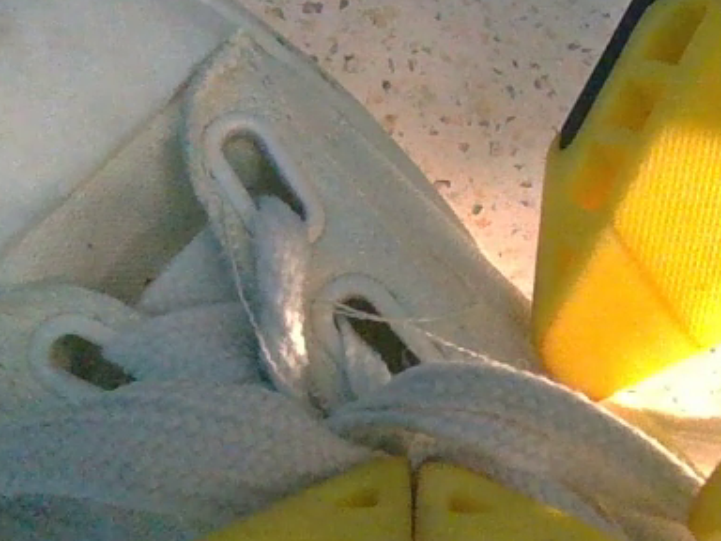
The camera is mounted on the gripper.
What's the distance from my viewpoint to the smooth pale insole at 12,108? Tell me briefly.
Answer:
Roughly 10.6 centimeters.
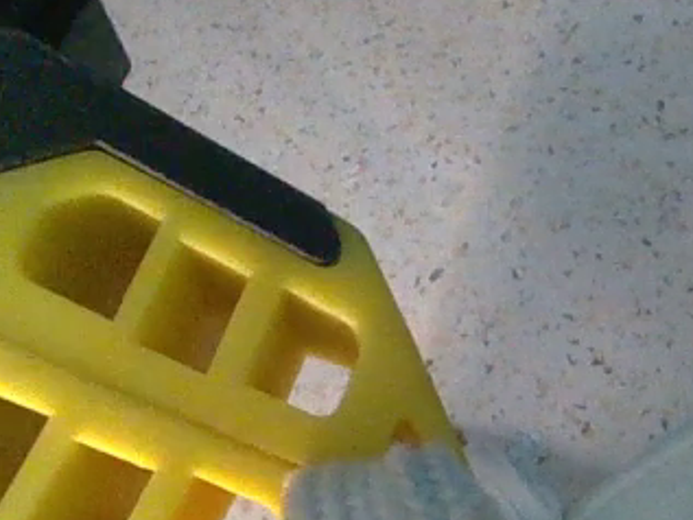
What's the distance from my viewpoint to pixel 75,199? Tell me briefly.
Answer:
Roughly 8.4 centimeters.
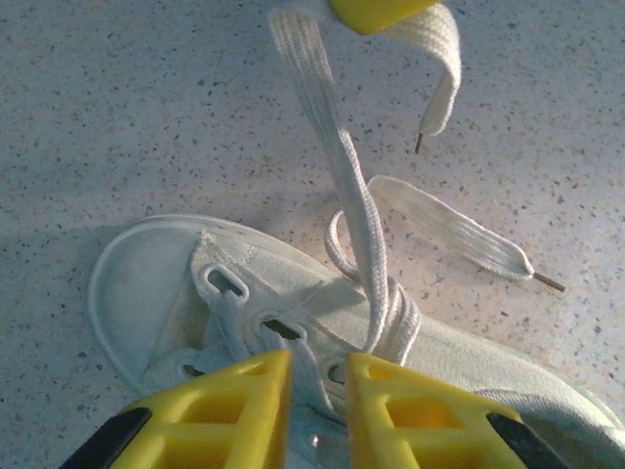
What's the distance from my viewpoint to the eyelets at 283,327? Tell me briefly.
Answer:
Roughly 15.1 centimeters.
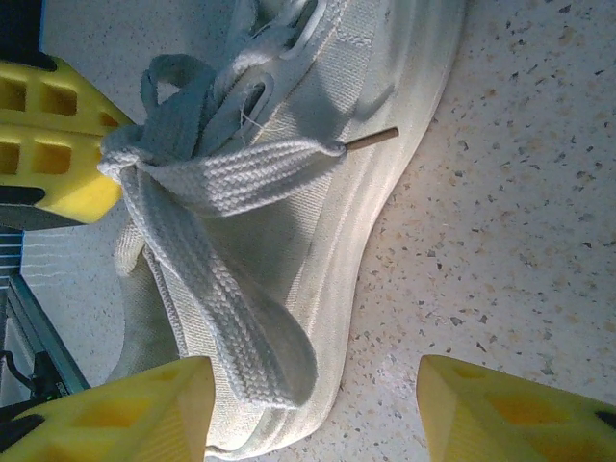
What's the distance from my viewpoint to the thin aglet at 371,141? Tell me briefly.
Answer:
Roughly 12.1 centimeters.
